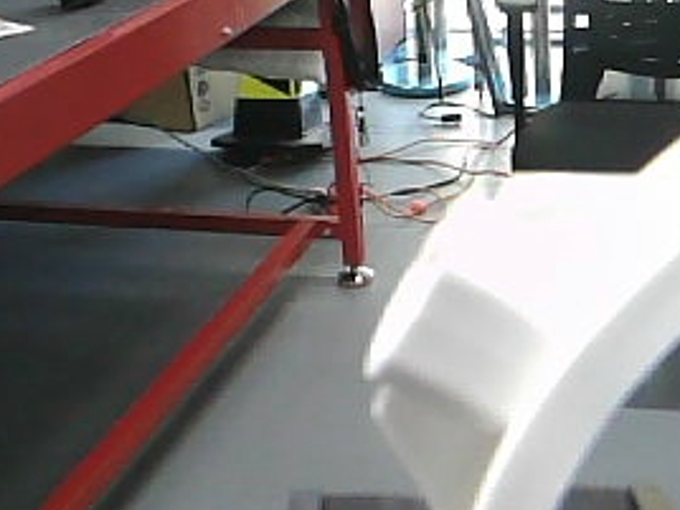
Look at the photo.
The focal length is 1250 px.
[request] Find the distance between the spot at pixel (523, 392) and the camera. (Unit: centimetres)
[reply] The camera is 8.5 cm from the spot at pixel (523, 392).
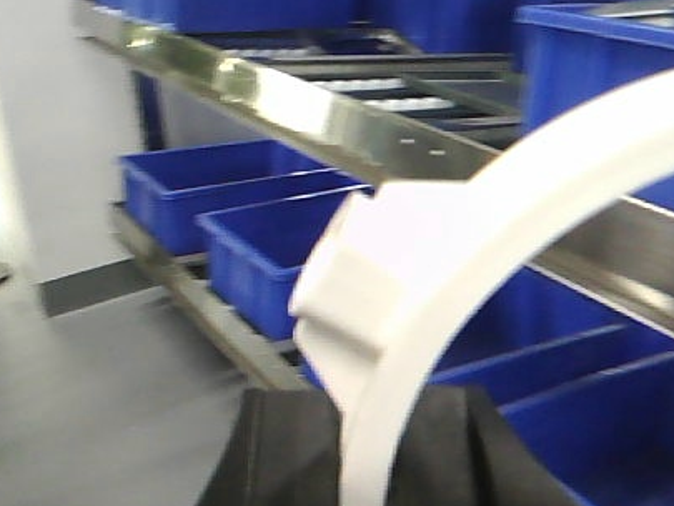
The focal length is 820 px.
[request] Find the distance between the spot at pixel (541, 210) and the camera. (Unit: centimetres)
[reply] The camera is 9.0 cm from the spot at pixel (541, 210).
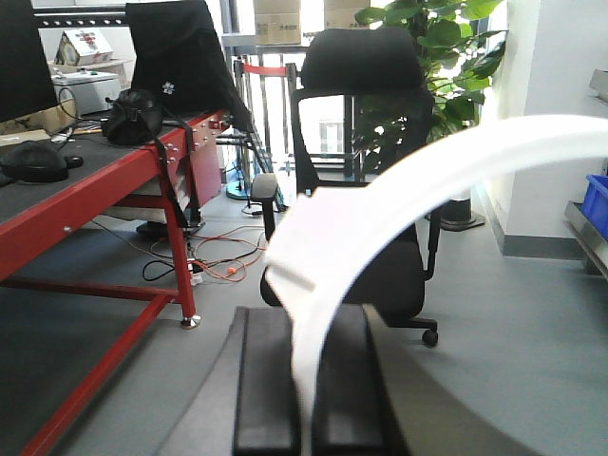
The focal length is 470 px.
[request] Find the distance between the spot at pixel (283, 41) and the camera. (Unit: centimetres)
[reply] The camera is 261.3 cm from the spot at pixel (283, 41).
